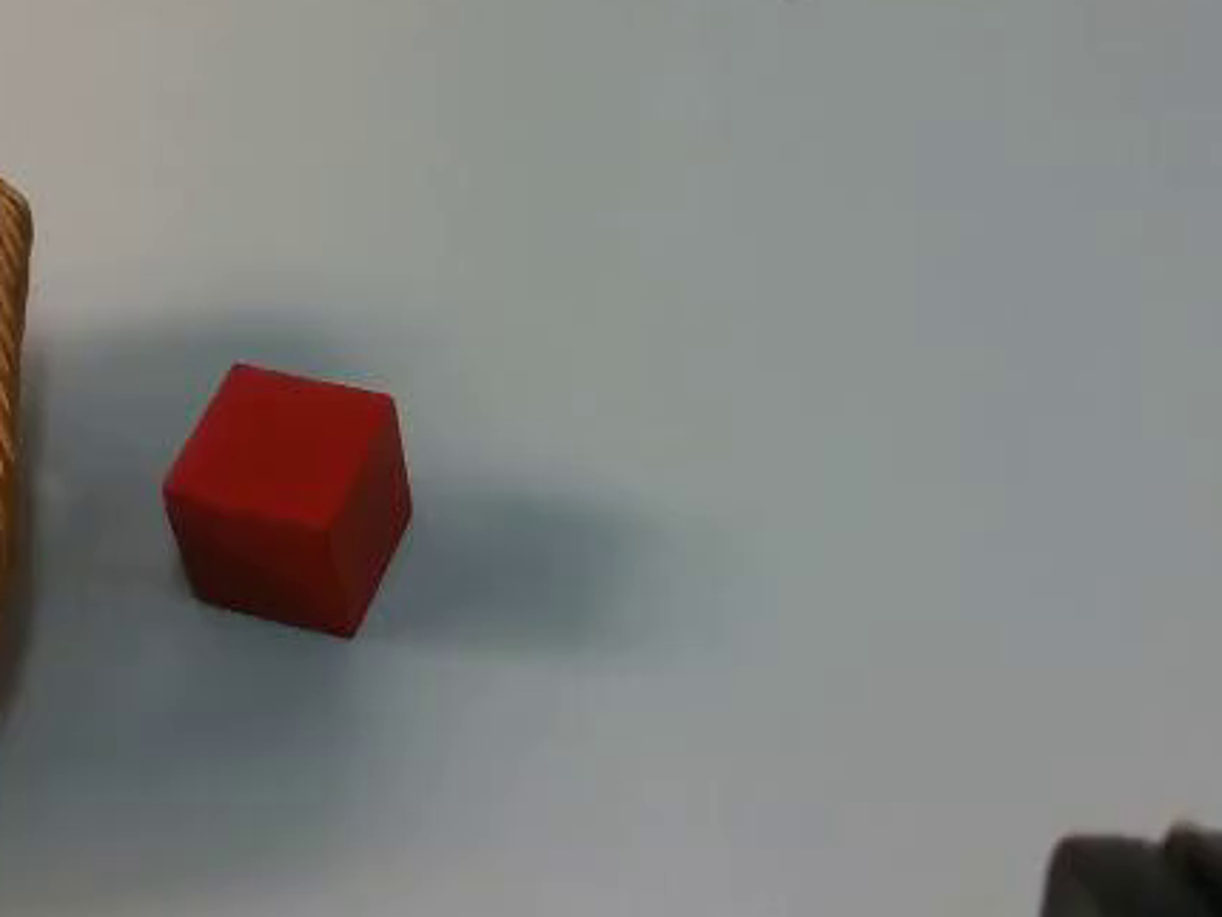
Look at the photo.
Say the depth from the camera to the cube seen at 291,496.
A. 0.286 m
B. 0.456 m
B
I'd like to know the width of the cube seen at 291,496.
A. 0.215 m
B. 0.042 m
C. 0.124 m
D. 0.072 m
D
